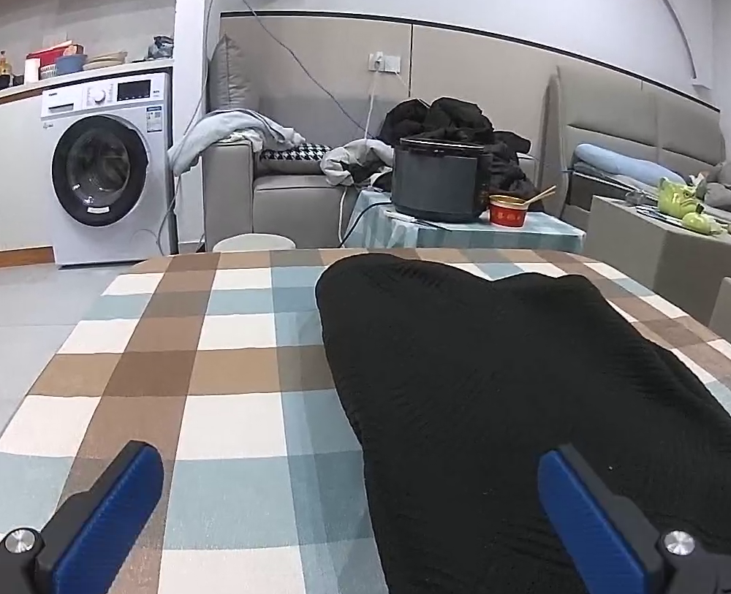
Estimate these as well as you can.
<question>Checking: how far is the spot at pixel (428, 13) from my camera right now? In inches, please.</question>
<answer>99.5 inches</answer>
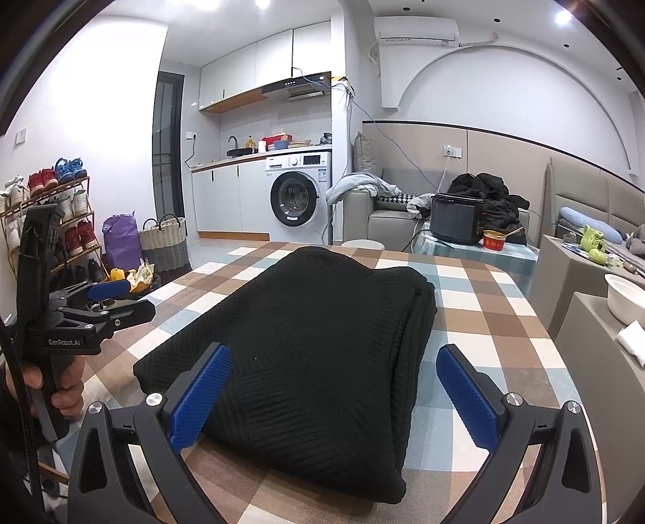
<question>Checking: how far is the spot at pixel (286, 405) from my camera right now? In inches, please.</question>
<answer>6.9 inches</answer>
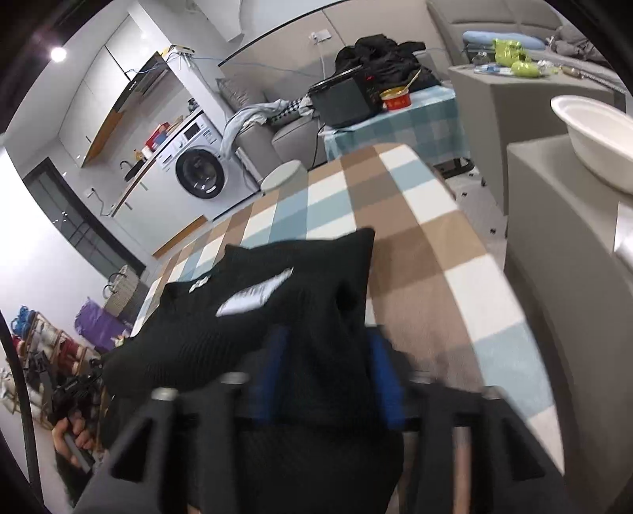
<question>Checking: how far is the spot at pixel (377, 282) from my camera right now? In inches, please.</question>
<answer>8.7 inches</answer>
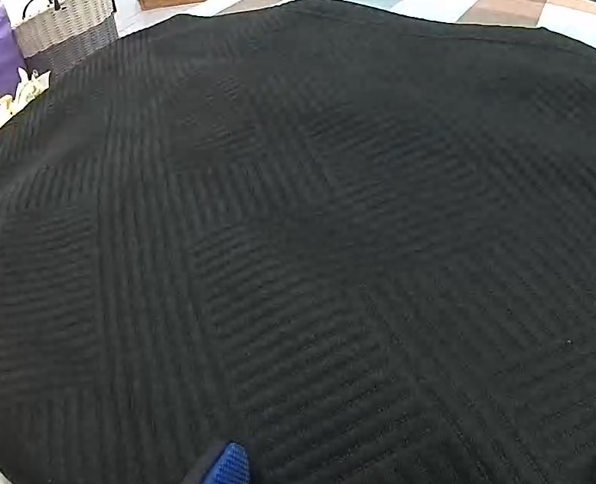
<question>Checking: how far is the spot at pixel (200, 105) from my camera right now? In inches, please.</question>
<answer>10.4 inches</answer>
